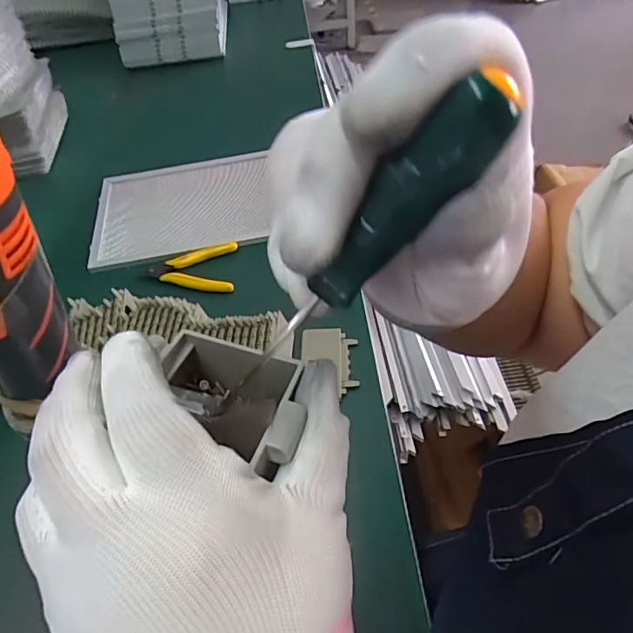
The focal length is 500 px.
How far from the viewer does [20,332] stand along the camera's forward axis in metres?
0.19

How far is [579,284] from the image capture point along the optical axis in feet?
0.87

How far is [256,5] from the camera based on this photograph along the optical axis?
1.21 metres

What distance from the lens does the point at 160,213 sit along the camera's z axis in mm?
792

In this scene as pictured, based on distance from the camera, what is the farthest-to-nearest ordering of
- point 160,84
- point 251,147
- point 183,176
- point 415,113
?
point 251,147
point 160,84
point 183,176
point 415,113

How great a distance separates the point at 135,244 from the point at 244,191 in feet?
0.66

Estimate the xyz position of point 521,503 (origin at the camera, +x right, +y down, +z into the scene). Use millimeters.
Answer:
(96, 88, 234)

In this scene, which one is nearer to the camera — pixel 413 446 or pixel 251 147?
pixel 413 446

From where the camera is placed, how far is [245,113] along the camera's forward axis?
4.183 feet

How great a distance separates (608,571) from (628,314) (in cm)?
11.0

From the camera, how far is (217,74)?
113.3 cm

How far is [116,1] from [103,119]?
20.8 cm

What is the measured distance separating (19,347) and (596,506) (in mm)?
232

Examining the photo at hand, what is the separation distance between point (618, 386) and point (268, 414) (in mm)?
158

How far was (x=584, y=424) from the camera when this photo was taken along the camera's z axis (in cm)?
23.1

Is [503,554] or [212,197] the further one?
[212,197]

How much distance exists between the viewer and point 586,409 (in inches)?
9.14

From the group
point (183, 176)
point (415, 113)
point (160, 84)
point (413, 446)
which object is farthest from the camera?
point (160, 84)

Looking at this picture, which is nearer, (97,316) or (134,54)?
(97,316)

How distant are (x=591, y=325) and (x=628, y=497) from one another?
0.11 metres

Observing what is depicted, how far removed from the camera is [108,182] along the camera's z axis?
74.9 cm

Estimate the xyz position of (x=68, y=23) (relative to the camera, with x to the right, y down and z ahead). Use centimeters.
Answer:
(-59.1, -69.6, 118.0)

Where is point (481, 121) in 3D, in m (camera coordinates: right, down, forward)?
(0.037, -0.044, 0.113)
